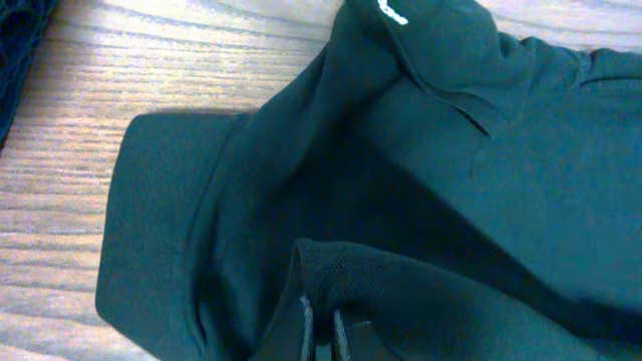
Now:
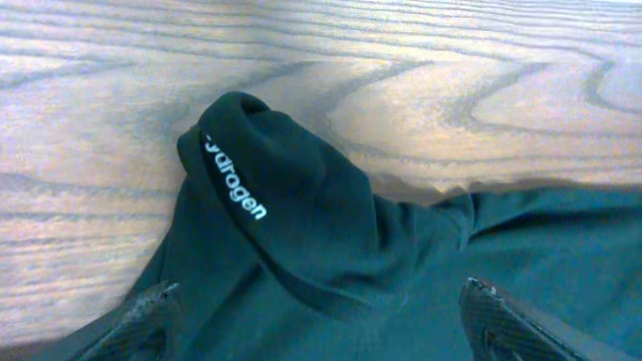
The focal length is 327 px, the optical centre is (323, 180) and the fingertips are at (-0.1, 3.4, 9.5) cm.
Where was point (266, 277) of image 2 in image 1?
[404, 83]
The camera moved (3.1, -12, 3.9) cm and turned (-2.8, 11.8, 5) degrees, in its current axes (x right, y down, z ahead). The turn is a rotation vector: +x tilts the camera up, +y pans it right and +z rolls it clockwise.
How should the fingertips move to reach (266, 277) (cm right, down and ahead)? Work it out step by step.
Match in image 1: (404, 83)
Lens distortion: small
Corrected for the turn = (404, 83) rotated by (2.8, -11.8, -5) degrees = (327, 64)
Disparity in y = 64 - 277 = -213 px
Pixels from centre = 64 - 180 = -116 px
Depth = (focal length × move down - pixels from centre × move ahead) / disparity = (327 × (-12) - (-116) × 3.9) / (-213) = (-3924 - (-452.4)) / (-213) = -3471.6 / (-213) = 16.3 cm
Right of the camera = (x - centre x) × depth / focal length = (266 - 323) × 16.3 / 327 = -2.8 cm
Down from the camera = (y - centre y) × depth / focal length = (277 - 180) × 16.3 / 327 = 4.8 cm
Offset = (right, down, depth) - fingertips = (-2.8, 4.8, 16.3) - (-0.1, 3.4, 9.5) = (-2.7, 1.4, 6.8) cm
Would closing now pinch that exact spot? no
